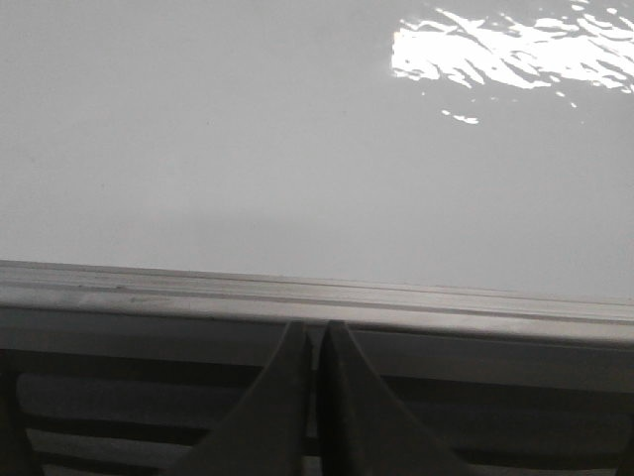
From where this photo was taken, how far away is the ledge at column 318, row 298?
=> I'd estimate 21.4 centimeters.
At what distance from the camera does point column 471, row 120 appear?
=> It's 22.2 centimeters away.
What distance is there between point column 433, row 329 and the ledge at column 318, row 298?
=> Looks like 5.1 centimeters.
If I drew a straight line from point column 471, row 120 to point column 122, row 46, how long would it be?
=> 16.6 centimeters or so.
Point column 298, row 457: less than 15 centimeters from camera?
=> Yes
